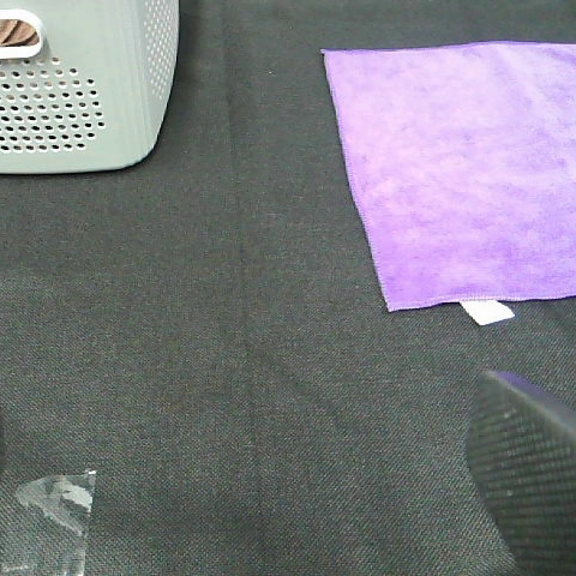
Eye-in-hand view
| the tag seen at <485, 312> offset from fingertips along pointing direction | 28.7 centimetres |
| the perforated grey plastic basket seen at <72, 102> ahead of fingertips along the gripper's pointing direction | 37.5 centimetres |
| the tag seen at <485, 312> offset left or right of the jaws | right by 18.5 centimetres |
